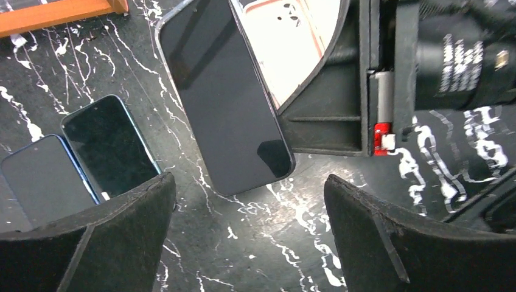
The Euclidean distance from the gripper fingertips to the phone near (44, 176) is 25.7cm.
